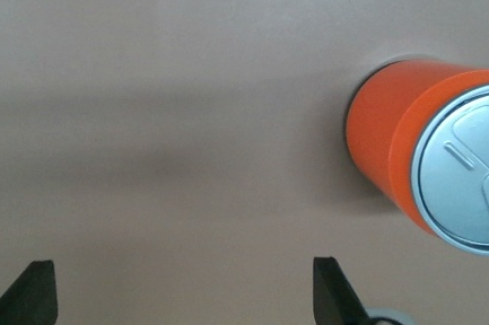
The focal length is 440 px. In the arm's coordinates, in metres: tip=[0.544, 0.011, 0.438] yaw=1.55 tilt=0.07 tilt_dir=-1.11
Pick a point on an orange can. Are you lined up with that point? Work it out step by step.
Orange can: pixel (465, 146)
Going straight down, the gripper lands at: (223, 100)
Offset right in the picture ≈ 0.227 m
Offset up in the picture ≈ -0.014 m
Picture right, in the arm's axes = (cos(yaw), sin(yaw)) = (cos(1.55), sin(1.55)) = (0.021, 1.000)
Picture up, in the arm's axes = (-sin(yaw), cos(yaw)) = (-1.000, 0.021)
Move = offset right × picture right + offset up × picture up = 0.227 × (0.021, 1.000) + (-0.014) × (-1.000, 0.021) = (0.019, 0.227) m
New position = tip + move = (0.544, 0.011) + (0.019, 0.227) = (0.563, 0.238) m
Length of the move = √(0.019² + 0.227²) = 0.228 m
Lined up (within 0.02 m)? 0.228 ≥ 0.02, so no
